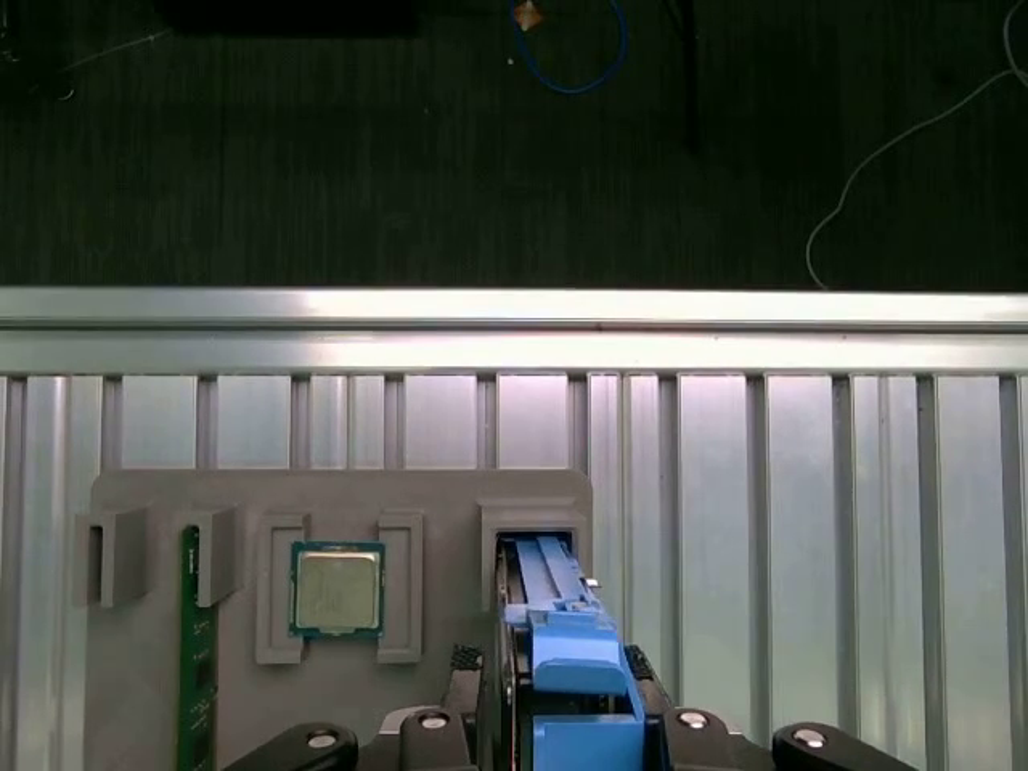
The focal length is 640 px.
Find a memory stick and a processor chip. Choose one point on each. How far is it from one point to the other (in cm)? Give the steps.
Memory stick: pixel (198, 677), depth ≈ 24.1 cm
Processor chip: pixel (334, 590), depth ≈ 24.8 cm
Difference in the image plane ≈ 6.0 cm
Depth difference = 24.8 - 24.1 = 0.7 cm
Straight-line distance = √(difference in the image plane² + depth difference²) = √(6.0² + 0.7²) = 6.0 cm
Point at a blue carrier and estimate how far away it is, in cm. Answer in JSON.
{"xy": [571, 651], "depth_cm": 12.8}
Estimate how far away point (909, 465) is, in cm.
28.4
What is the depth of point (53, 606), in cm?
26.1
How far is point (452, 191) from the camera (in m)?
1.10
